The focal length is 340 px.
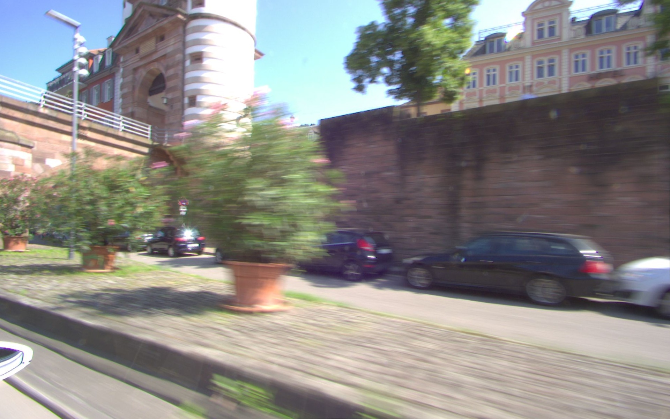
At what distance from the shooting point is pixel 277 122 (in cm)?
362

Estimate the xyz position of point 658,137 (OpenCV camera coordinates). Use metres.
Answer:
(7.85, -1.83, 8.32)

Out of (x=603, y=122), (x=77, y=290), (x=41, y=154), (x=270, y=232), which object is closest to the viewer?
(x=270, y=232)

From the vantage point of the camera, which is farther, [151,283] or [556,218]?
[556,218]

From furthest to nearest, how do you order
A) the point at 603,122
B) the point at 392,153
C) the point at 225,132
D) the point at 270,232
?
the point at 392,153, the point at 603,122, the point at 225,132, the point at 270,232

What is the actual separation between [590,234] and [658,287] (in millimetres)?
3459

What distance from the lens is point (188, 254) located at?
60.1 ft

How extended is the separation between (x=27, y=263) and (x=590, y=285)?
12961 mm

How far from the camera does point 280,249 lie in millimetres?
4255

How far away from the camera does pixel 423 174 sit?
1168cm

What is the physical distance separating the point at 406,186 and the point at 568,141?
480 cm

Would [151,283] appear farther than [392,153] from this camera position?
No

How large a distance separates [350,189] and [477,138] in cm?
487

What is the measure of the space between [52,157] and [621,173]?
23.9 metres

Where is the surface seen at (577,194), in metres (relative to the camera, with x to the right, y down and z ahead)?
(6.51, -0.55, 9.21)

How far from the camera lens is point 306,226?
4.58m

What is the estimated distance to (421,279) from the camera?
8.54 m

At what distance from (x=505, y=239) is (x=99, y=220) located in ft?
29.6

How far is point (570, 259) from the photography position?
6.56 meters

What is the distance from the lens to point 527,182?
9.90 meters

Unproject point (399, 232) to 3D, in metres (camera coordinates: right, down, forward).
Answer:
(2.27, 0.56, 12.11)

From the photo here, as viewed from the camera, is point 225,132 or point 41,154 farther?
point 41,154

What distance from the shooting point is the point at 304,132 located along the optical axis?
4.48 metres
